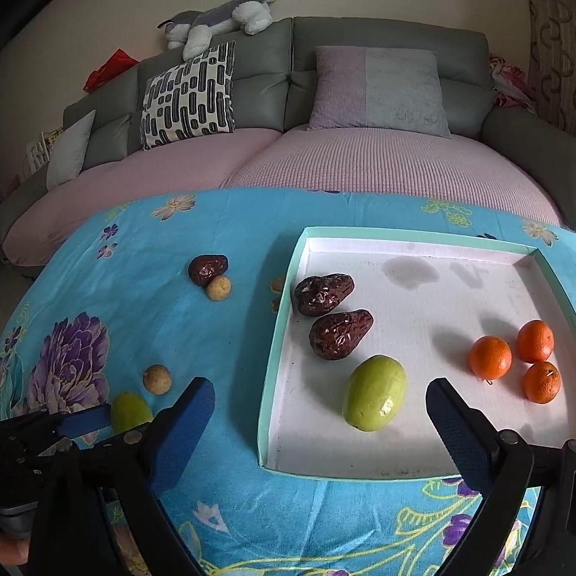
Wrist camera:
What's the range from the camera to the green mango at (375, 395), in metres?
approximately 0.151 m
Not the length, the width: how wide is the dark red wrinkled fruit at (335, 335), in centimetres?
approximately 3.2 cm
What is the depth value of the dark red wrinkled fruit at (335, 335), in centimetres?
approximately 18.4 cm
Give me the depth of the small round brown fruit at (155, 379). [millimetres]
approximately 181 mm
